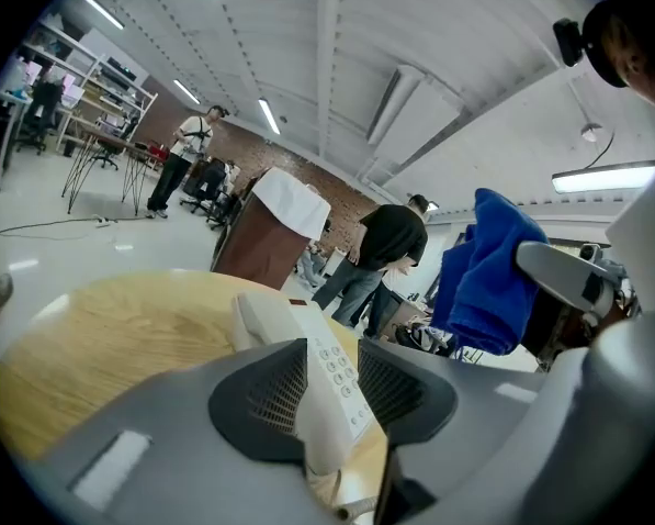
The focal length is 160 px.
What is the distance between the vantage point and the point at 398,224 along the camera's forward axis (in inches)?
46.16

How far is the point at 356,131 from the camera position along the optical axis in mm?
2614

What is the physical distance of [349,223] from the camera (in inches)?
170.15

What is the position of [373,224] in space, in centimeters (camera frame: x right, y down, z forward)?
(36.2, -29.9, 125.6)

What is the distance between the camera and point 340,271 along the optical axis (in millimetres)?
1384

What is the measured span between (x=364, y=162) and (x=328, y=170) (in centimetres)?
107.2

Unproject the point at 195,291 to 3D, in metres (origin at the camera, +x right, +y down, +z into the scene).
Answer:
(-0.224, 0.050, 0.237)

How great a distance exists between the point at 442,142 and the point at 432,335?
2285 millimetres

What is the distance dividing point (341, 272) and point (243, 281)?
106.3cm

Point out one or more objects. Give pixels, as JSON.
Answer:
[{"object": "telephone", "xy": [313, 348]}]

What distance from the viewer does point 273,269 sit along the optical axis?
956 millimetres

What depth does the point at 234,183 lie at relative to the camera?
12.937 ft

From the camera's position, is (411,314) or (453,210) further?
(453,210)

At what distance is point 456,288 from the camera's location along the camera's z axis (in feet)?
0.374

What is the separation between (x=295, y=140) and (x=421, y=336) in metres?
5.066

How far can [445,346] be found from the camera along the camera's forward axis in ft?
3.688

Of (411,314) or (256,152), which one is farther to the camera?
(256,152)

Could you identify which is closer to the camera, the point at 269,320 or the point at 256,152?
the point at 269,320
